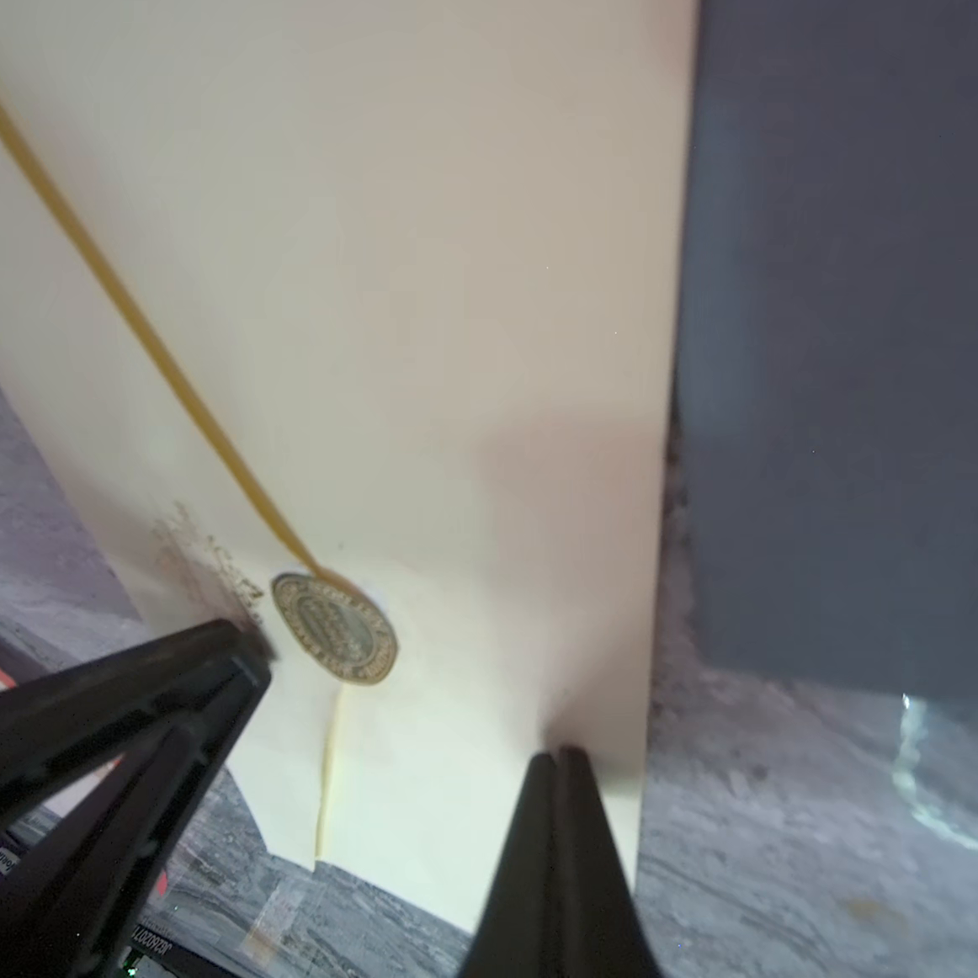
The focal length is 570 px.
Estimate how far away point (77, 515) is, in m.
0.12
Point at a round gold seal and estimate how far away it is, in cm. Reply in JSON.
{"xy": [341, 629], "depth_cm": 10.1}
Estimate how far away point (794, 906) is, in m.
0.10
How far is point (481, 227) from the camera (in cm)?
5.6
